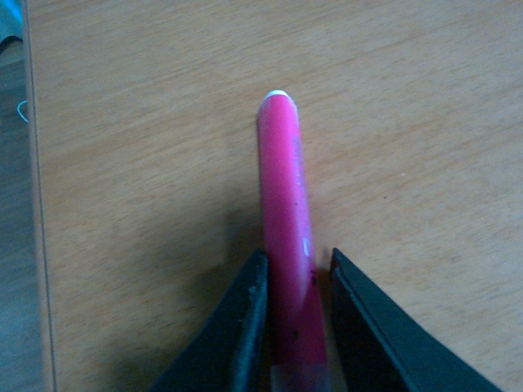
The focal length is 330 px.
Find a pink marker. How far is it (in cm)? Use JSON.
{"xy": [300, 365], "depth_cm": 8.0}
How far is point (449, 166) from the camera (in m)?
0.124
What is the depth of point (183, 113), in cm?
14.6
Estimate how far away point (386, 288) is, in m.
0.105
